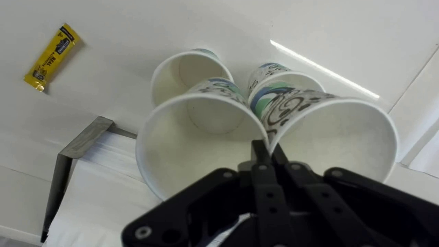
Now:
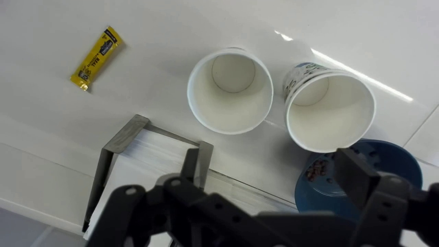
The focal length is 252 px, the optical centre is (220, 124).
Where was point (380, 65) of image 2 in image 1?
[341, 65]
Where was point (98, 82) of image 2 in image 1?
[55, 82]
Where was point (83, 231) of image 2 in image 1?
[41, 241]
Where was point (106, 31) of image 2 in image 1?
[62, 28]
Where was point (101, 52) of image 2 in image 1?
[57, 51]
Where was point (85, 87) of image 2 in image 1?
[41, 88]
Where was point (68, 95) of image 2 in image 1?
[22, 97]
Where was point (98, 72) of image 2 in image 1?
[55, 72]
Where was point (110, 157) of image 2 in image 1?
[69, 163]
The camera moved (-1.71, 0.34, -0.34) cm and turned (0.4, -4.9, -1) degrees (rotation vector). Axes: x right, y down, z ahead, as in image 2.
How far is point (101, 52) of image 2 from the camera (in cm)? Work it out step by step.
In image 1: (57, 51)
Lens distortion: small
Corrected for the turn = (57, 51) rotated by (-0.4, 4.9, 1) degrees = (88, 54)
Shift in x = 88 - 101 = -13 px
Pixels from centre = 88 - 220 = -132 px
Depth = (focal length · move right - pixels from centre · move ahead) / shift = (252 · (-1.71) - (-132) · (-0.34)) / (-13) = (-430.92 - 44.88) / (-13) = -475.8 / (-13) = 36.6 cm
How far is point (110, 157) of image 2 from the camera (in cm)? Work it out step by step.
In image 1: (69, 163)
Lens distortion: small
Corrected for the turn = (69, 163) rotated by (-0.4, 4.9, 1) degrees = (96, 161)
Shift in x = 96 - 110 = -14 px
Pixels from centre = 96 - 220 = -124 px
Depth = (focal length · move right - pixels from centre · move ahead) / shift = (252 · (-1.71) - (-124) · (-0.34)) / (-14) = (-430.92 - 42.16) / (-14) = -473.08 / (-14) = 33.8 cm
